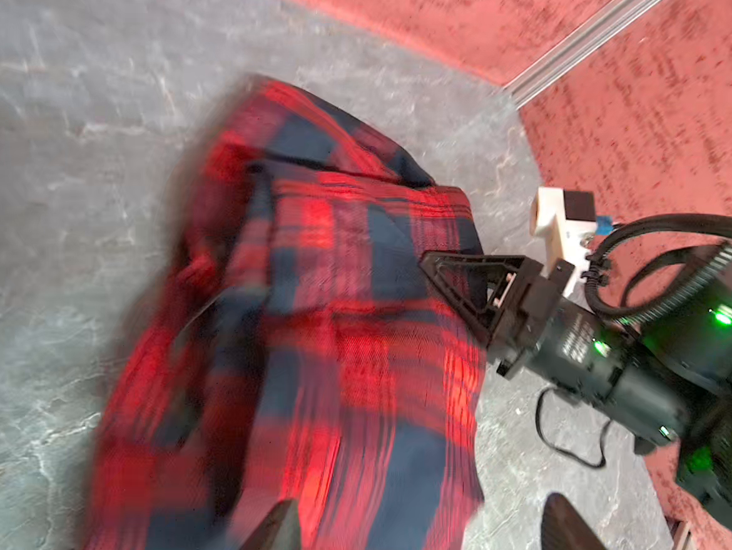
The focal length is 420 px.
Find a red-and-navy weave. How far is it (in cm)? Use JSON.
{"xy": [302, 379], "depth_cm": 21.8}
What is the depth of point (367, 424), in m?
0.229
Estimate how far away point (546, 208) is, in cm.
33.7
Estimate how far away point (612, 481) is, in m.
0.551
